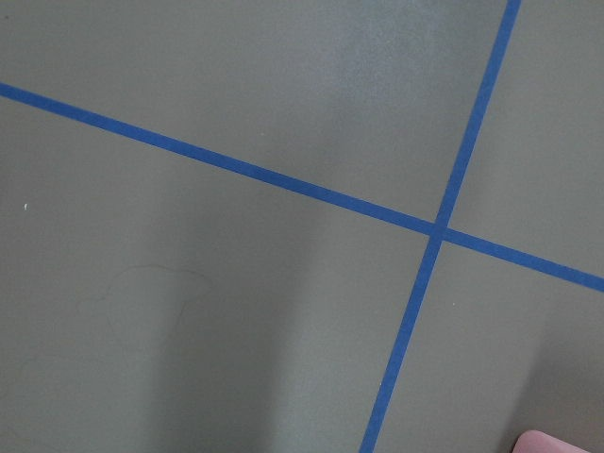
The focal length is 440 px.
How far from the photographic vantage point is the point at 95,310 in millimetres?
341

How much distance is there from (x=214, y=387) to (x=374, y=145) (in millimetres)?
223

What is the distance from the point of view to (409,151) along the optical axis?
33.4cm

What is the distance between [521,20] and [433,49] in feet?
0.231

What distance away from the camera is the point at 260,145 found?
0.338 metres

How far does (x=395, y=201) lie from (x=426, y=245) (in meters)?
0.041

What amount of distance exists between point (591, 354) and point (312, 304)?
212mm

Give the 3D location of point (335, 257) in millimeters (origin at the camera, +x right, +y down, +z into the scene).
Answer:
(25, 25, 335)

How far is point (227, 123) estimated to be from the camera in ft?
1.114

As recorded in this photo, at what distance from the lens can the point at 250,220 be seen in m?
0.338

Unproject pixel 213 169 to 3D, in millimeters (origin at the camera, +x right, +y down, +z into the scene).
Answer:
(-70, -43, 340)

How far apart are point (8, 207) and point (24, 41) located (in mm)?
134

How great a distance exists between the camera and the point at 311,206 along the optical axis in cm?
33.6

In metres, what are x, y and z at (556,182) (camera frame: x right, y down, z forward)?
(0.191, -0.032, 0.329)

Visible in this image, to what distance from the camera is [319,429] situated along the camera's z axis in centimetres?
33.3

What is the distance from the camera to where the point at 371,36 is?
1.105 feet

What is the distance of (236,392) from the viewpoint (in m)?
0.336

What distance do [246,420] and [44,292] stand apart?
0.615 ft
